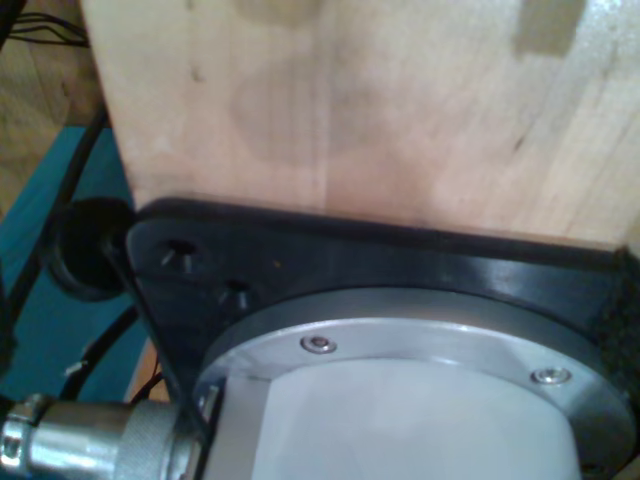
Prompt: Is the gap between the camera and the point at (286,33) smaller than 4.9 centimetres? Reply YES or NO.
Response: NO

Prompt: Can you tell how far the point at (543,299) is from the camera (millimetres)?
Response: The point at (543,299) sits about 133 millimetres away.

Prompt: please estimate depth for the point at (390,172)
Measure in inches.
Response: Close to 4.7 inches.

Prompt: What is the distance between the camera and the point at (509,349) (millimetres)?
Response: Approximately 135 millimetres.

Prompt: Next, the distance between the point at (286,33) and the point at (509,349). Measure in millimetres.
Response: That's roughly 82 millimetres.

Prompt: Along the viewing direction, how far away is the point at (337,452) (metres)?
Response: 0.126 metres, roughly.

